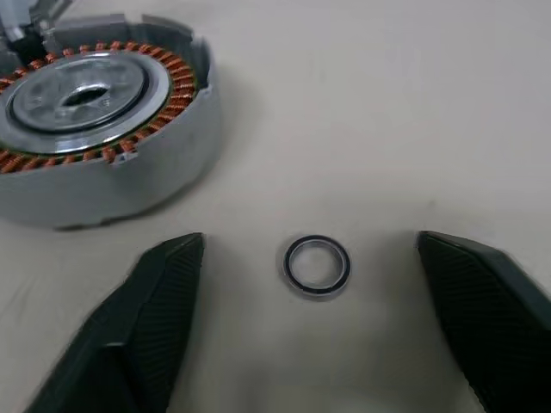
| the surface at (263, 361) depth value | 0.086 m |
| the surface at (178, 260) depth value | 0.078 m |
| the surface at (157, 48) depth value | 0.135 m |
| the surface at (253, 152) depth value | 0.131 m |
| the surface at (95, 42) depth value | 0.142 m |
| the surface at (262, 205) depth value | 0.115 m |
